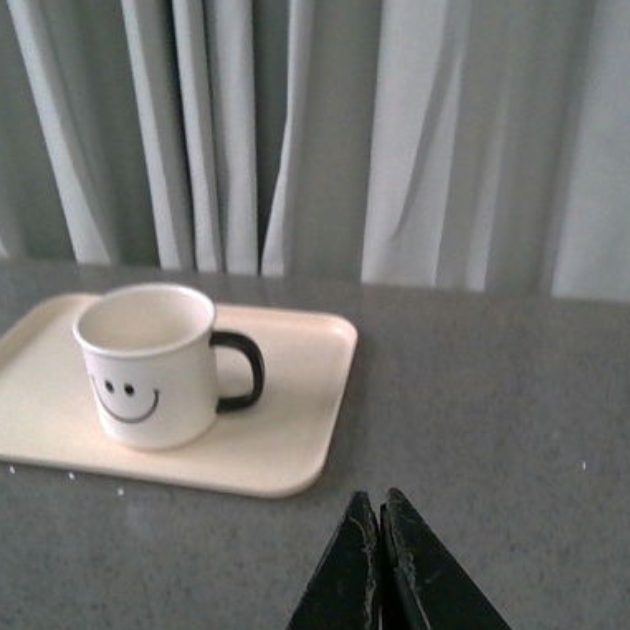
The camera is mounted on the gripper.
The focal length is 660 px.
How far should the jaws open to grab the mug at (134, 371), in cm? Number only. 11
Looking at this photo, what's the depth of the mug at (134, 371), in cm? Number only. 42
